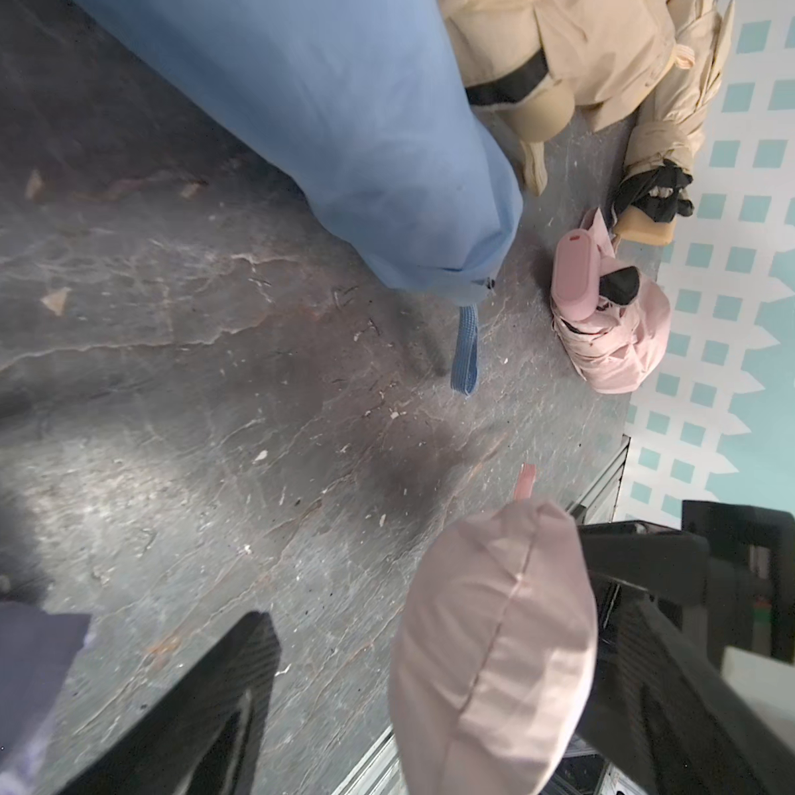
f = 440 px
Prompt: How far off is the beige umbrella at (665, 142) from the hand's fingertips?
A: 61.8 cm
B: 95.0 cm
C: 40.2 cm
D: 146.2 cm
Response: C

